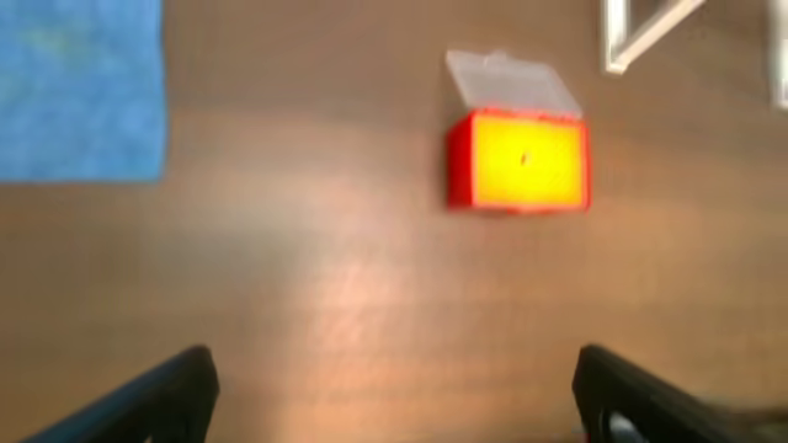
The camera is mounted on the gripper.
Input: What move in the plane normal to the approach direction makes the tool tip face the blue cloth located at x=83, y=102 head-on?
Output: left by 10.1 inches, then up by 0.8 inches
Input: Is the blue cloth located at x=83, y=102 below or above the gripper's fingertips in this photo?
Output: above
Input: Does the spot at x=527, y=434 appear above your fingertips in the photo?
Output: no
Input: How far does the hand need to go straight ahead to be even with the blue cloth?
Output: 9.3 inches
